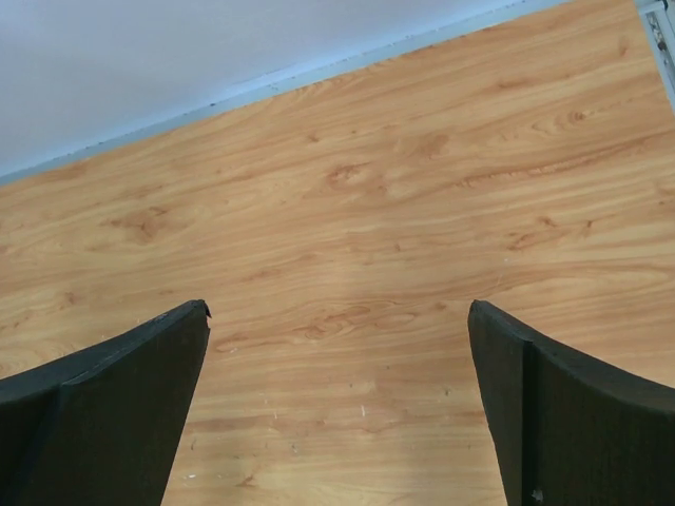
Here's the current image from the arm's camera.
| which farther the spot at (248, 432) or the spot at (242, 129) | spot at (242, 129) |
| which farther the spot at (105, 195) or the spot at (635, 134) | spot at (105, 195) |
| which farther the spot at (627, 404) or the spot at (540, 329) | spot at (540, 329) |
